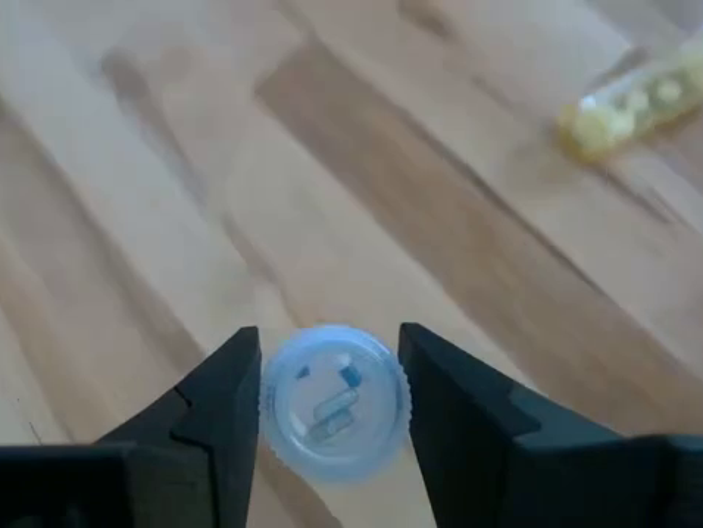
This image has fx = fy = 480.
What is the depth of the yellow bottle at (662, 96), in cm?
19.8
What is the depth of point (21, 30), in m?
0.24
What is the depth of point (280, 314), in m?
0.19
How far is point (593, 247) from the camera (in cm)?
18.4
